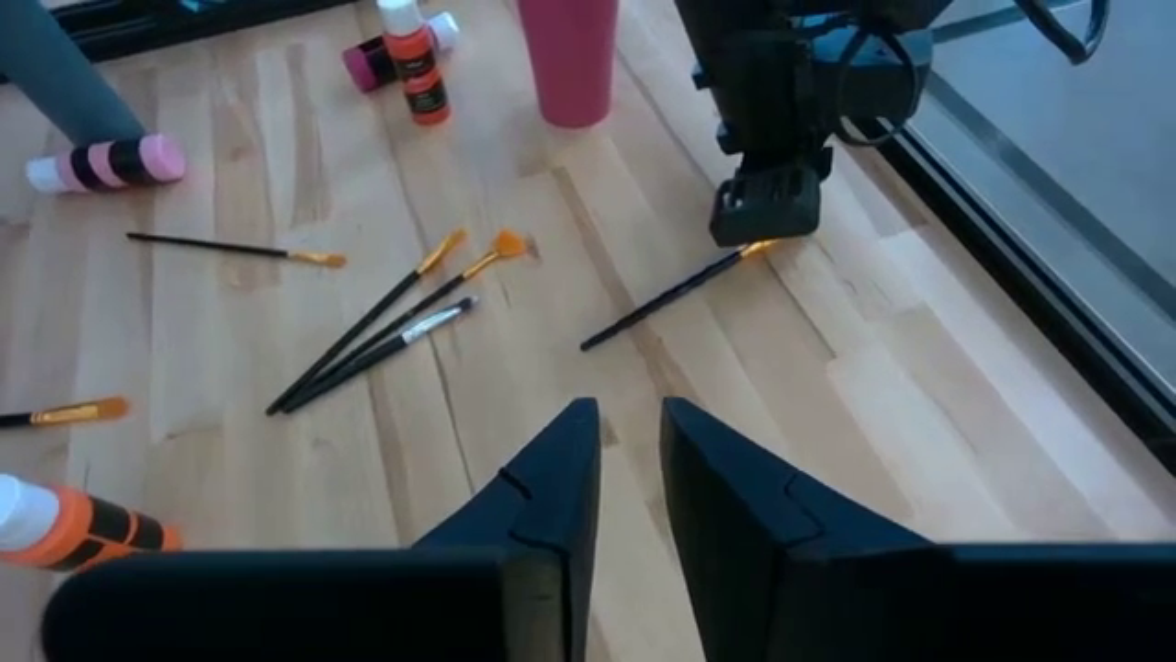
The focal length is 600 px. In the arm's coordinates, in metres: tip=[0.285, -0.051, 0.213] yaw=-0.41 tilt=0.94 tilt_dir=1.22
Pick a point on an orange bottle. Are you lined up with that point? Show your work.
Orange bottle: at (407, 28)
Spot straight below the gripper: (646, 610)
Gap right in the image ~ -0.149 m
Gap up in the image ~ 0.366 m
Image right, in the arm's axes = (cos(yaw), sin(yaw)) = (cos(-0.41), sin(-0.41)) = (0.917, -0.399)
Image up, in the arm's axes = (-sin(yaw), cos(yaw)) = (0.399, 0.917)
Move = gap right * image right + gap up * image up = -0.149 * (0.917, -0.399) + 0.366 * (0.399, 0.917) = (0.009, 0.395) m
New position = tip + move = (0.285, -0.051) + (0.009, 0.395) = (0.294, 0.344) m
Length of the move = sqrt(0.009**2 + 0.395**2) = 0.395 m
Lined up (within 0.02 m)? 0.395 >= 0.02, so no
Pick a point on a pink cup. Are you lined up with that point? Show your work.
Pink cup: at (574, 85)
Spot straight below the gripper: (646, 610)
Gap right in the image ~ -0.035 m
Gap up in the image ~ 0.353 m
Image right, in the arm's axes = (cos(yaw), sin(yaw)) = (cos(-0.41), sin(-0.41)) = (0.917, -0.399)
Image up, in the arm's axes = (-sin(yaw), cos(yaw)) = (0.399, 0.917)
Move = gap right * image right + gap up * image up = -0.035 * (0.917, -0.399) + 0.353 * (0.399, 0.917) = (0.109, 0.338) m
New position = tip + move = (0.285, -0.051) + (0.109, 0.338) = (0.394, 0.287) m
Length of the move = sqrt(0.109**2 + 0.338**2) = 0.355 m
Lined up (within 0.02 m)? 0.355 >= 0.02, so no
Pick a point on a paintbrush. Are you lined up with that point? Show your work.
Paintbrush: at (627, 322)
Spot straight below the gripper: (646, 610)
Gap right in the image ~ -0.003 m
Gap up in the image ~ 0.168 m
Image right, in the arm's axes = (cos(yaw), sin(yaw)) = (cos(-0.41), sin(-0.41)) = (0.917, -0.399)
Image up, in the arm's axes = (-sin(yaw), cos(yaw)) = (0.399, 0.917)
Move = gap right * image right + gap up * image up = -0.003 * (0.917, -0.399) + 0.168 * (0.399, 0.917) = (0.064, 0.155) m
New position = tip + move = (0.285, -0.051) + (0.064, 0.155) = (0.349, 0.104) m
Length of the move = sqrt(0.064**2 + 0.155**2) = 0.168 m
Lined up (within 0.02 m)? 0.168 >= 0.02, so no
